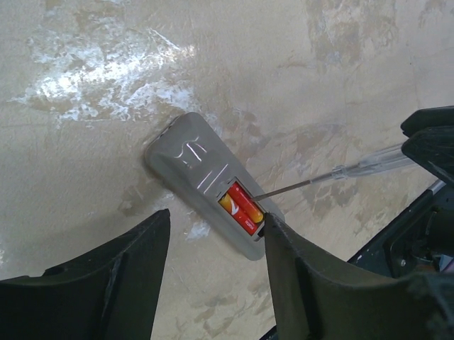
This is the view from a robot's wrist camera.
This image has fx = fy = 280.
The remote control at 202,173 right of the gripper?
no

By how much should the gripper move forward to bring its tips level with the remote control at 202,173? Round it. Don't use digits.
two inches

